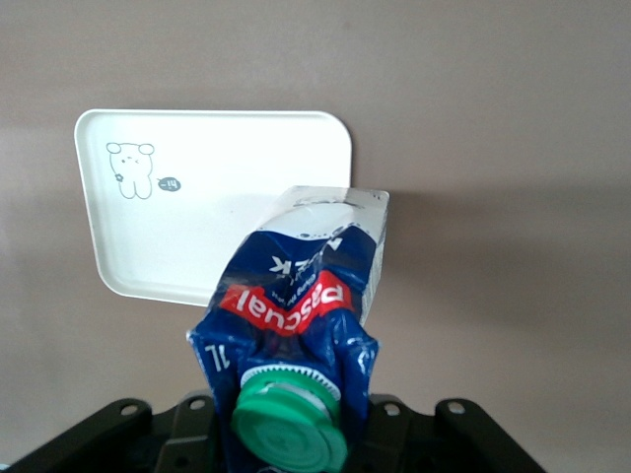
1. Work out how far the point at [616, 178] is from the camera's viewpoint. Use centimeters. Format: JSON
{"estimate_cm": 33.3}
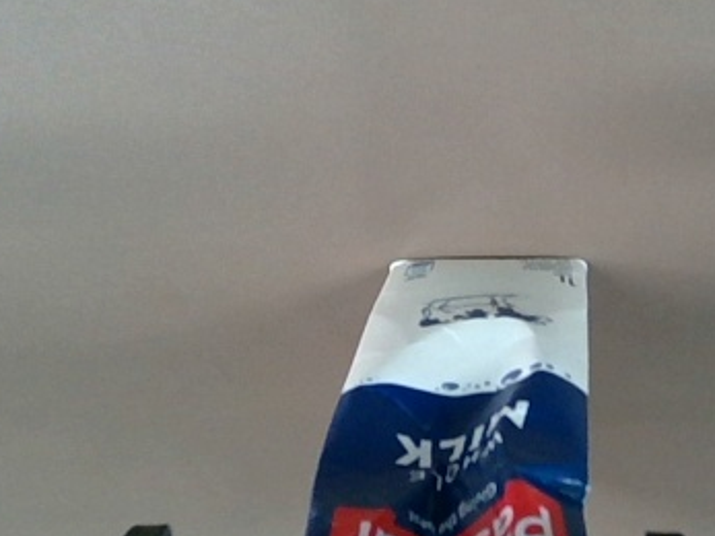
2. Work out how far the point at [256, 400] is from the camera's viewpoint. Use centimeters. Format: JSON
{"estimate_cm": 34.4}
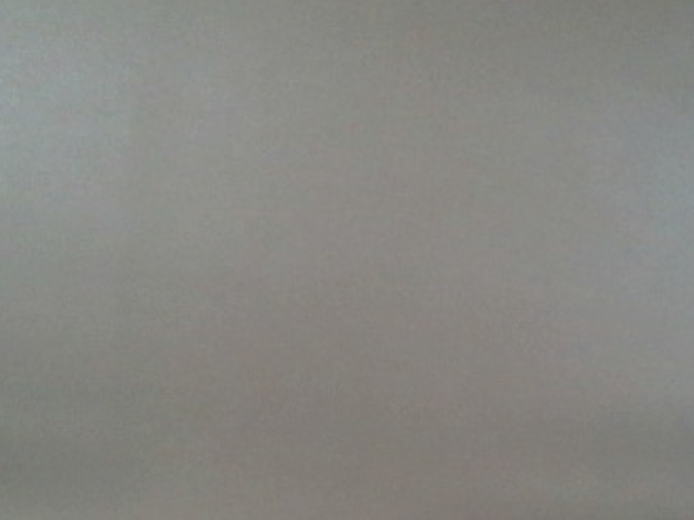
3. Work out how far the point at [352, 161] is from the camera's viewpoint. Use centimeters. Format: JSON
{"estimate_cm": 52.8}
